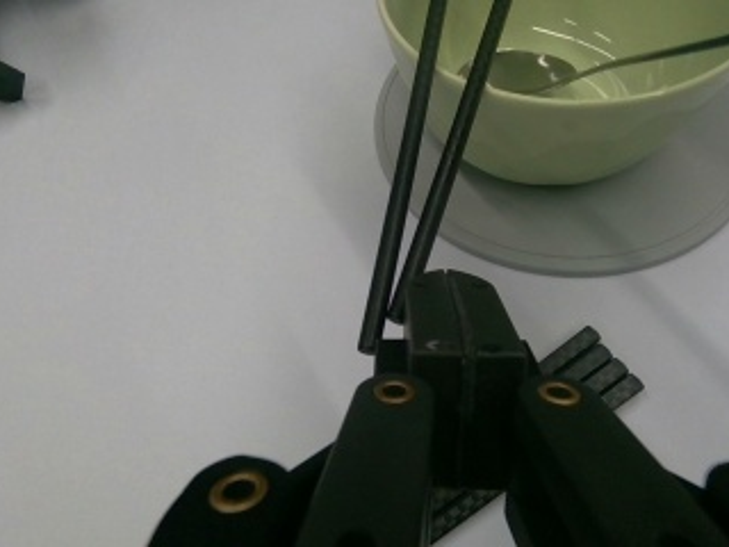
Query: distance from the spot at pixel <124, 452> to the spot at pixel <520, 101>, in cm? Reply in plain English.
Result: Just about 16.7 cm.
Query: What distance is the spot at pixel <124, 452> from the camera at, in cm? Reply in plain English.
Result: That's 17.2 cm.
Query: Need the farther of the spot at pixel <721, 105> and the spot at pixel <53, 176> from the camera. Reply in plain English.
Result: That's the spot at pixel <53, 176>.
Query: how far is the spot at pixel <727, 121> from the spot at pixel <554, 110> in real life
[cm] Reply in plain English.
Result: About 12.2 cm apart.
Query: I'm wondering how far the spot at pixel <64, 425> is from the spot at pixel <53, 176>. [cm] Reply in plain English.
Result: Roughly 12.2 cm.
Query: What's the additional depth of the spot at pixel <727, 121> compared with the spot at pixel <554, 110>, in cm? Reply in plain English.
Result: The spot at pixel <727, 121> sits 6.7 cm further back.
